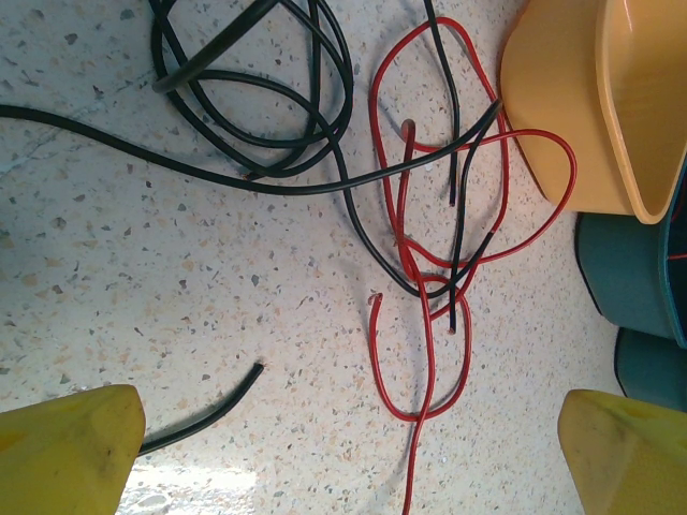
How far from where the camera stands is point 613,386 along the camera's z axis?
0.43 meters

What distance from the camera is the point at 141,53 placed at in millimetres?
132

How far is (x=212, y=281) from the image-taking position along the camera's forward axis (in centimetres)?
15.1

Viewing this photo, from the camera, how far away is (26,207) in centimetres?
11.6

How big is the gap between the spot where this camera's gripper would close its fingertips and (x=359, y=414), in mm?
117

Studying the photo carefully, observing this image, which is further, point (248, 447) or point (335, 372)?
point (335, 372)

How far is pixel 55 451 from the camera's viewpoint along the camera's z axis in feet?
0.22

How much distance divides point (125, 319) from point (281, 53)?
0.11m

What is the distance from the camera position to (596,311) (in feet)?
1.27

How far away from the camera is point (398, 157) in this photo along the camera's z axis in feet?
0.68

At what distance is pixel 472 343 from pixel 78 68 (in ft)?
0.78

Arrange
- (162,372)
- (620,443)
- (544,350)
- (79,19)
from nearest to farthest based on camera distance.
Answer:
(620,443) → (79,19) → (162,372) → (544,350)

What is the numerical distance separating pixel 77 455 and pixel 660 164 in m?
0.38

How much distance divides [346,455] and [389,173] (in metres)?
0.13

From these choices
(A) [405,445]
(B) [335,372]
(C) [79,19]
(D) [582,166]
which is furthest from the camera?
(D) [582,166]

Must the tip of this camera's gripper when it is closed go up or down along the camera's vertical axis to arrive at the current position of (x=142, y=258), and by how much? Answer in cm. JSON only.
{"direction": "up", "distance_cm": 3.4}

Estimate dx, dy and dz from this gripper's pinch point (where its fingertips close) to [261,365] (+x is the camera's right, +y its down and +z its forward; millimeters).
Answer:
(-34, 9, 72)

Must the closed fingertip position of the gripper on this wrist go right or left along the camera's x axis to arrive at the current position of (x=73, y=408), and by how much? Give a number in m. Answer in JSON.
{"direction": "left", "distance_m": 0.052}

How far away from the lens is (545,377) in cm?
33.0

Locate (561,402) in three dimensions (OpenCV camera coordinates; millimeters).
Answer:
(186, 124, 352)

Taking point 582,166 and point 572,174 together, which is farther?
point 582,166

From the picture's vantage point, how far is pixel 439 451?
0.25 m

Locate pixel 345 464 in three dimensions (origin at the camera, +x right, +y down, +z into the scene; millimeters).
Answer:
(1, 99, 198)

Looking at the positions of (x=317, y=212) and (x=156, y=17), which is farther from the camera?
(x=317, y=212)

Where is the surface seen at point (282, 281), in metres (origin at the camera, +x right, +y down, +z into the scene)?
(-0.025, 0.010, 0.170)

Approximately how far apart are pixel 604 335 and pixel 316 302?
35.7 cm

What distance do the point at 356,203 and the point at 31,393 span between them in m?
0.14
